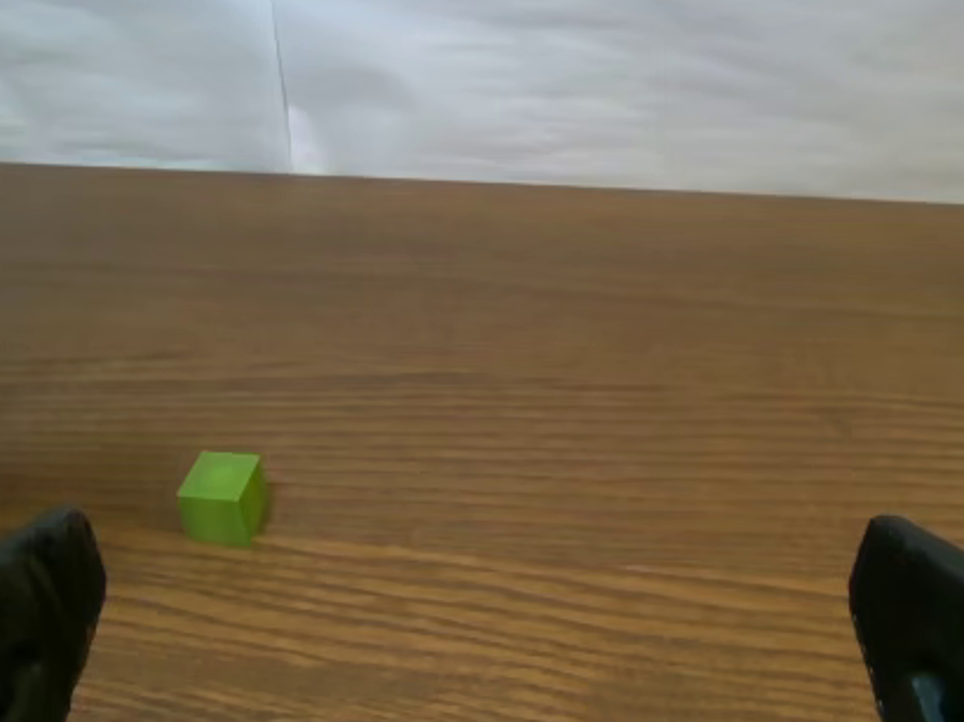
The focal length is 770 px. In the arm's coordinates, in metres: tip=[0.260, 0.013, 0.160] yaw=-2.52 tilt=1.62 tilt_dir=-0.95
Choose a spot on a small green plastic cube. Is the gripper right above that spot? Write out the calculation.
Small green plastic cube: pixel (223, 491)
Spot straight below the gripper: below the picture
Error right in the picture ≈ -0.112 m
Error up in the picture ≈ 0.151 m
Picture right, in the arm's axes = (cos(yaw), sin(yaw)) = (cos(-2.52), sin(-2.52)) = (-0.813, -0.582)
Picture up, in the arm's axes = (-sin(yaw), cos(yaw)) = (0.582, -0.813)
Move = error right · picture right + error up · picture up = -0.112 · (-0.813, -0.582) + 0.151 · (0.582, -0.813) = (0.179, -0.058) m
Target = tip + move = (0.260, 0.013) + (0.179, -0.058) = (0.439, -0.045) m
Distance to move = √(0.179² + (-0.058)²) = 0.188 m
Lined up (within 0.02 m)? 0.188 ≥ 0.02, so no
